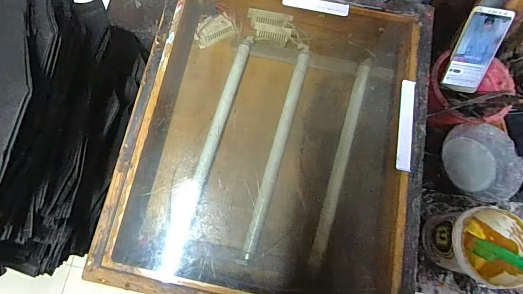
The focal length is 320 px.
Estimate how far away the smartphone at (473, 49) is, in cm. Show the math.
Opposite edges: (496, 8), (453, 90)
Physical size parallel to the image plane ≈ 17.8 cm
Apparent size = √((496 − 453)² + (90 − 8)²) = 93 px
Distance from the camera = focal length × physical size ÷ apparent size = 320 × 17.8 ÷ 93 = 61.2 cm
